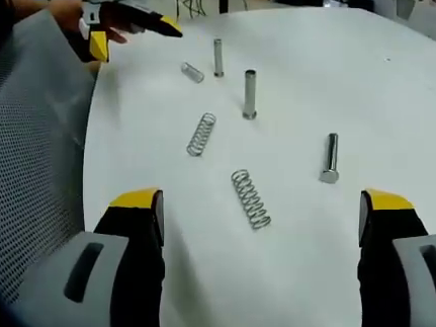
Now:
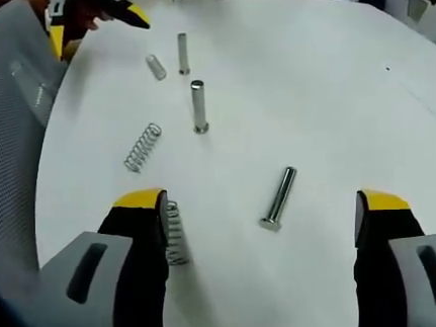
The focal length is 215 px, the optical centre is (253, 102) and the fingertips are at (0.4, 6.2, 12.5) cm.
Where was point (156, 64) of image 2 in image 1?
[192, 69]
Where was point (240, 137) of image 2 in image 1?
[284, 119]
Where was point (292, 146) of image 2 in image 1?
[328, 120]
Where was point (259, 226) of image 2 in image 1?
[320, 181]
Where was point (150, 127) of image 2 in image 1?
[205, 116]
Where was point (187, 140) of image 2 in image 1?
[239, 125]
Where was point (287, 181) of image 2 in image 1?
[332, 143]
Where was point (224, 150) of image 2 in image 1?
[273, 131]
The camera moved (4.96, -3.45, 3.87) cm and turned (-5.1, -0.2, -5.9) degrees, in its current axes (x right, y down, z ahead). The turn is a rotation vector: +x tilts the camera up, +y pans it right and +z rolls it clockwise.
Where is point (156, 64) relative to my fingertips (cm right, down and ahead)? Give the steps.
Match in image 1: (192, 69)
Lens distortion: too large to triangulate
Depth ≈ 28.3 cm
Right of the camera ≈ -14.0 cm
Down from the camera ≈ -5.4 cm
From the fingertips = (right, down, depth) - fingertips = (-14.0, -5.4, 28.3) - (0.4, 6.2, 12.5) = (-14.4, -11.6, 15.8) cm
Between the fingers? no
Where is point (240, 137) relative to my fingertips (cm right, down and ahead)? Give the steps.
Match in image 1: (284, 119)
Lens distortion: small
With the camera's turn undone = (284, 119) rotated by (5.1, 0.2, 5.9) degrees = (284, 103)
Shift in x = 284 - 240 = 44 px
Pixels from centre = 284 - 253 = 31 px
Depth = (focal length · move right - pixels from centre · move ahead) / shift = (215 · 4.96 - 31 · 3.87) / 44 = (1066.4 - 119.97) / 44 = 946.43 / 44 = 21.5 cm
Right of the camera = (x - centre x) · depth / focal length = (240 - 253) · 21.5 / 215 = -1.3 cm
Down from the camera = (y - centre y) · depth / focal length = (137 - 102) · 21.5 / 215 = 3.5 cm
From the fingertips = (right, down, depth) - fingertips = (-1.3, 3.5, 21.5) - (0.4, 6.2, 12.5) = (-1.7, -2.7, 9.0) cm
Between the fingers? no
